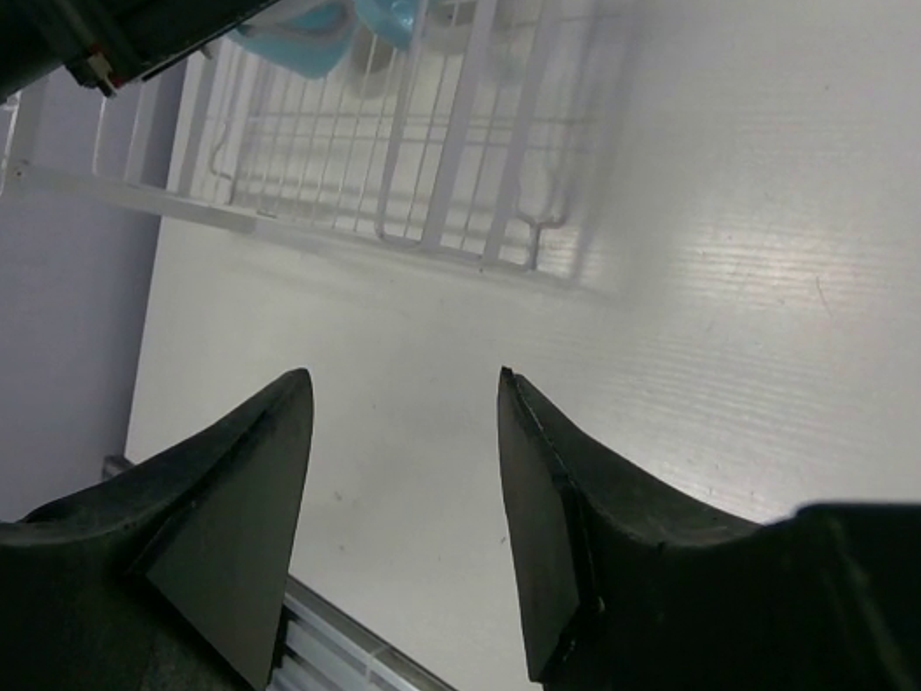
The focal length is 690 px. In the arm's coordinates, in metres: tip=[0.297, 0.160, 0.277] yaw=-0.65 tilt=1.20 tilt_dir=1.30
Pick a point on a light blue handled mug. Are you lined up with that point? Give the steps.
Light blue handled mug: at (387, 0)
Going straight down, the gripper lands at: (788, 406)
Error right in the image ≈ -0.187 m
Error up in the image ≈ 0.258 m
Image right, in the arm's axes = (cos(yaw), sin(yaw)) = (cos(-0.65), sin(-0.65)) = (0.796, -0.605)
Image up, in the arm's axes = (-sin(yaw), cos(yaw)) = (0.605, 0.796)
Move = error right · image right + error up · image up = -0.187 · (0.796, -0.605) + 0.258 · (0.605, 0.796) = (0.007, 0.319) m
New position = tip + move = (0.297, 0.160) + (0.007, 0.319) = (0.304, 0.479) m
Length of the move = √(0.007² + 0.319²) = 0.319 m
Lined up (within 0.02 m)? 0.319 ≥ 0.02, so no
